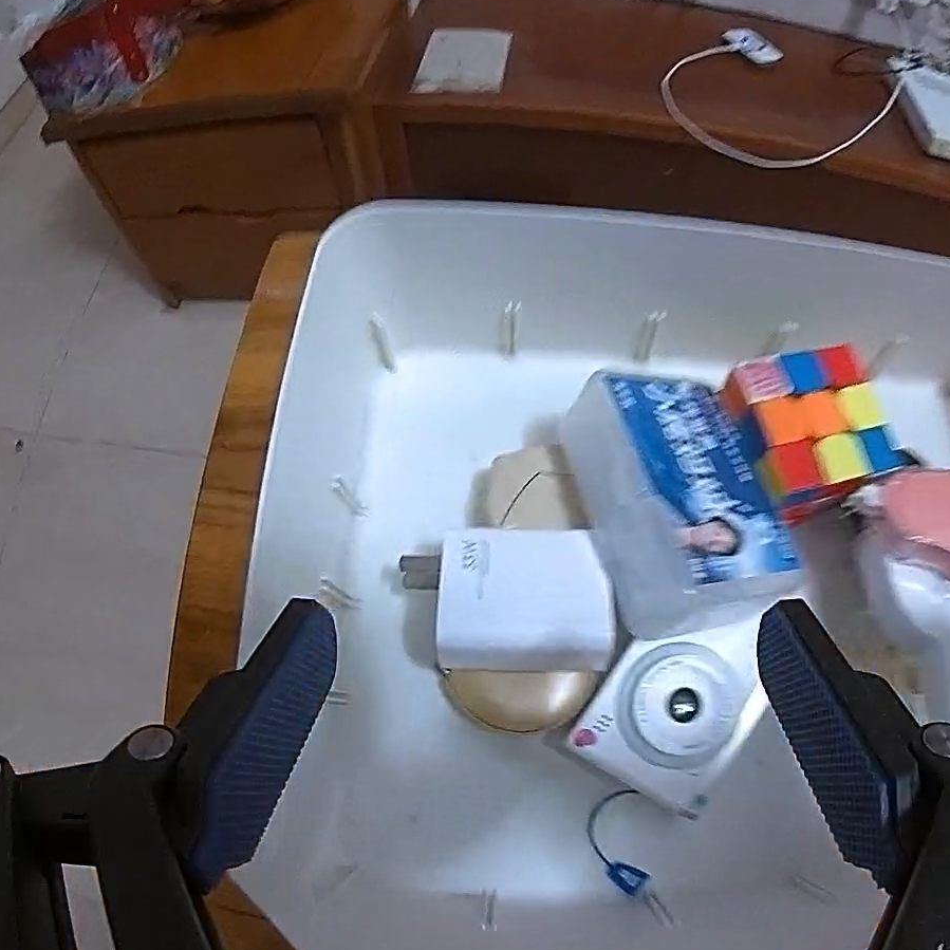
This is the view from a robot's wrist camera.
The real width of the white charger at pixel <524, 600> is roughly 0.053 meters.
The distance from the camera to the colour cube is 0.215 meters.
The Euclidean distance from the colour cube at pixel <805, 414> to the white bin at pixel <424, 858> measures 0.208 meters.
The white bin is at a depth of 0.193 meters.
